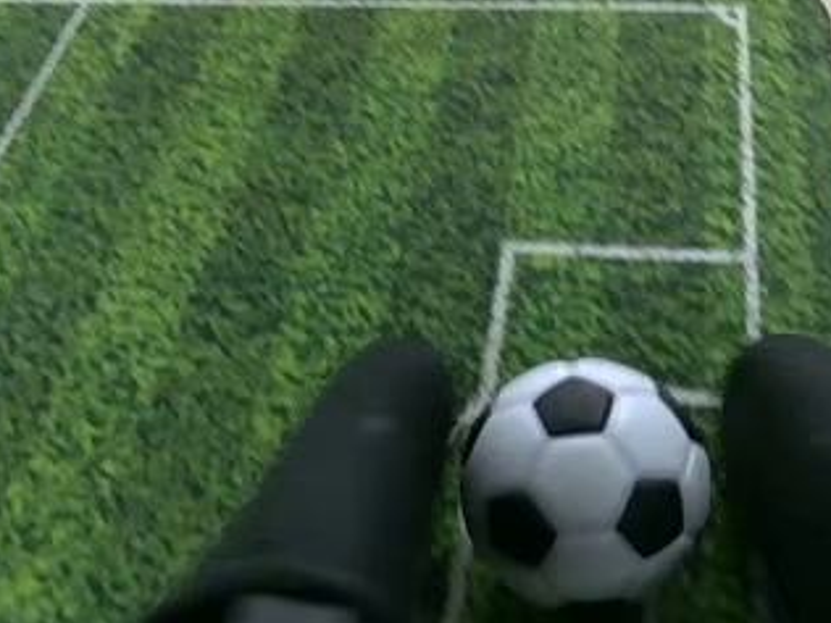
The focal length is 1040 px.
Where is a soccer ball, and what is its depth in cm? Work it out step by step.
Position in the image: (582, 458)
Endpoints: (461, 493), (707, 470)
Size in pixels = √((707 − 461)² + (493 − 470)²) = 247 px
True size ≈ 2.1 cm
Distance = focal length × true size / size in pixels = 1040 × 2.1 / 247 = 8.8 cm
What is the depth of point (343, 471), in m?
0.071
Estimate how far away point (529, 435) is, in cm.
8.5
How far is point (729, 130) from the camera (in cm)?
14.0
